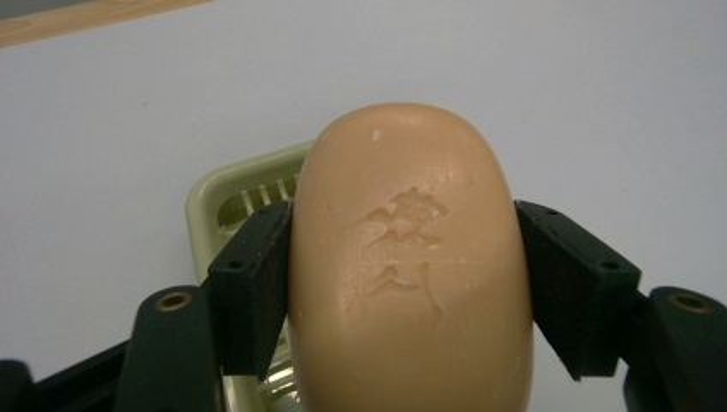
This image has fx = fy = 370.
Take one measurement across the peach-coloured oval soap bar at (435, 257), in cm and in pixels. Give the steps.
Physical size ≈ 5.0 cm
Opposite edges: (292, 257), (523, 257)
Apparent size = 523 - 292 = 231 px
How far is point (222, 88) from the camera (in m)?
0.239
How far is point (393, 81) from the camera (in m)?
0.246
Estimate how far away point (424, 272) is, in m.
0.072
